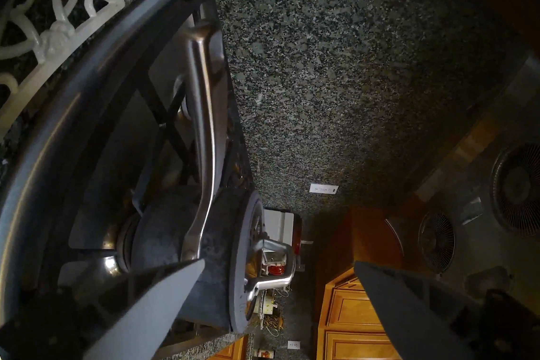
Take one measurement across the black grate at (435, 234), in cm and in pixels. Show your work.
Real span ≈ 19.6 cm
Edges: (433, 213), (441, 272)
Span in the image = √((441 − 433)² + (272 − 213)²) = 60 px
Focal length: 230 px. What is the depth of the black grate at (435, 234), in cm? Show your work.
Distance from the camera = focal length × real span / span in the image = 230 × 19.6 / 60 = 75.1 cm
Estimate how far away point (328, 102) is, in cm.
56.5
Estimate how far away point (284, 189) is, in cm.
100.7
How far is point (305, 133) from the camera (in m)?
0.675
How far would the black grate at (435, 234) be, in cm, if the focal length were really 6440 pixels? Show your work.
Distance from the camera = focal length × real span / span in the image = 6440 × 19.6 / 60 = 2103.7 cm
